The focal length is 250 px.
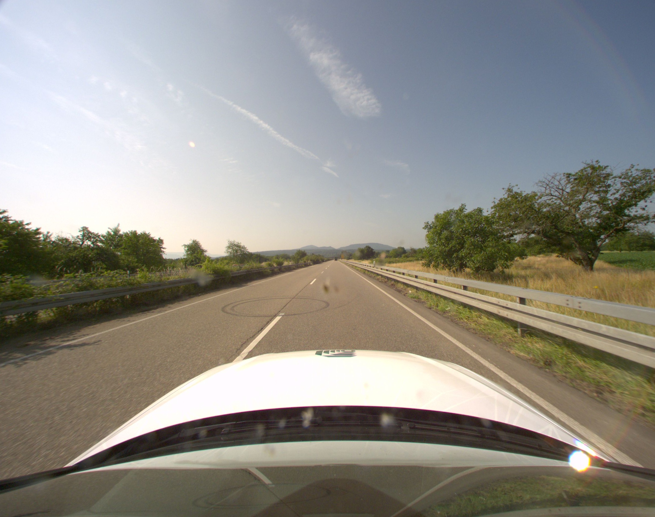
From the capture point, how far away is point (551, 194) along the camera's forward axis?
69.4 ft

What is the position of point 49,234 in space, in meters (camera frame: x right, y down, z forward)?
(-30.58, -2.45, 26.53)

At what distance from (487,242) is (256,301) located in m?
18.3

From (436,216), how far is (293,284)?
16.3 meters

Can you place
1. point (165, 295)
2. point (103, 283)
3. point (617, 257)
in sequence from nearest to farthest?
1. point (103, 283)
2. point (165, 295)
3. point (617, 257)

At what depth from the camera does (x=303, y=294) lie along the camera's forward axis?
10657 millimetres

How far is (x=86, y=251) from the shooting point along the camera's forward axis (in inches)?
1090

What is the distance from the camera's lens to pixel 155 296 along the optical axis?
969 centimetres

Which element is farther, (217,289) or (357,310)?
(217,289)

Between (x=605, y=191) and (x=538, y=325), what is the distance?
23.2 metres

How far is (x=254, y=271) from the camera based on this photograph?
20996 mm

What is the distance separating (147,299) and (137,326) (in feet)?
12.5

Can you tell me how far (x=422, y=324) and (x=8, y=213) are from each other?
34.6m

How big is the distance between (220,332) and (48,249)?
27.5 meters

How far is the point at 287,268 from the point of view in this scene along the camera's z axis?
35.3 m

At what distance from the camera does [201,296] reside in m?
10.7

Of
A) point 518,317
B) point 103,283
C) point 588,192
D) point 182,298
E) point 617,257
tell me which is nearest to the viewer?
point 518,317

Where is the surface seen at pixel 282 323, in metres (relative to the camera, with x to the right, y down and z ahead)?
(-1.20, 1.59, 5.93)

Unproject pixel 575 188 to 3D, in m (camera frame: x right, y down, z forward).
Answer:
(19.69, -5.48, 19.85)

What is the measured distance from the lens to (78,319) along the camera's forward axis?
270 inches

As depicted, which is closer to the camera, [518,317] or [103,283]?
[518,317]

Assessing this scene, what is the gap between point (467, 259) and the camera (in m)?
20.6

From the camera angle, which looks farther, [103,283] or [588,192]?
[588,192]
